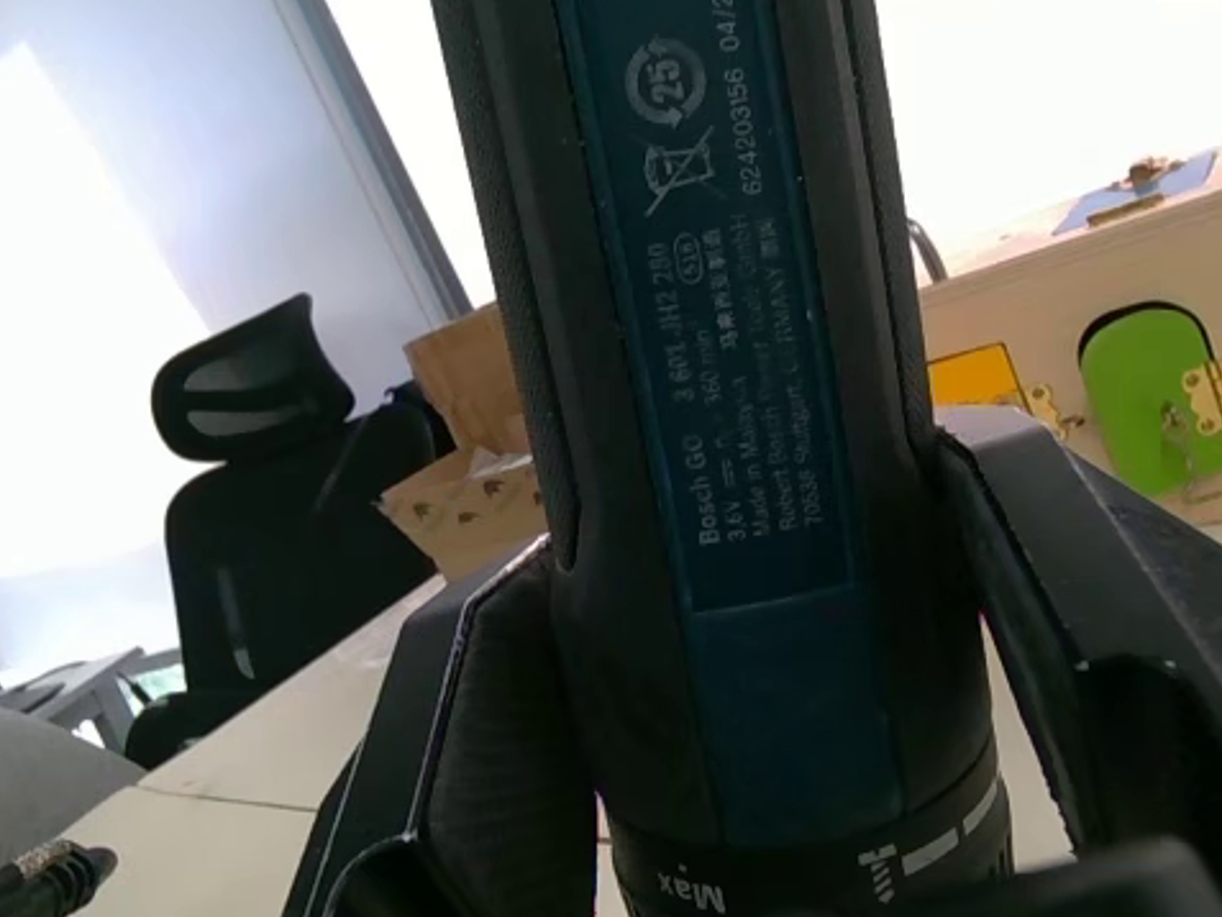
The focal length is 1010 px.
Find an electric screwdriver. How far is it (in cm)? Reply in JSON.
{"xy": [659, 37], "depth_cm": 6.6}
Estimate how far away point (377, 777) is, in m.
0.067
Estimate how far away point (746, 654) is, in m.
0.075
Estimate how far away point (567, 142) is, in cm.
6.8
